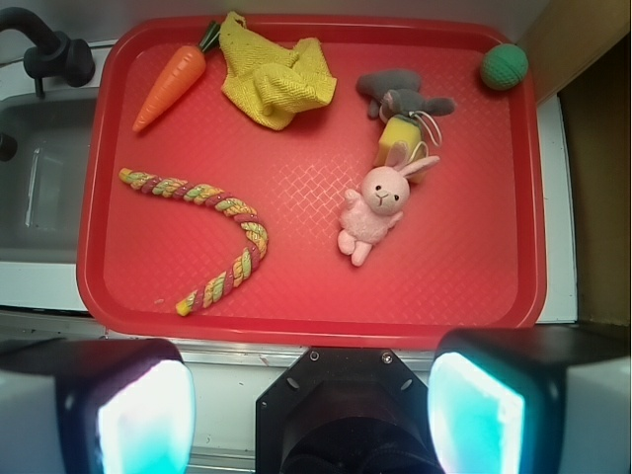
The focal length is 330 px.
1. Which one is farther, camera-wise: the surface at 328,391 or the surface at 146,55? Reply in plain English.
The surface at 146,55, I'd say.
2. Depth estimate for the surface at 545,278, please. Reply in plain English.
275 millimetres or so.
3. depth check: the surface at 234,406 vs the surface at 93,47, which is farther
Reply in plain English.
The surface at 93,47 is the more distant one.
4. Camera distance of the surface at 289,23? Reply in plain English.
It's about 308 millimetres away.
5. How far is the surface at 545,278 from the surface at 47,151? Reply in plain English.
It's about 511 millimetres.
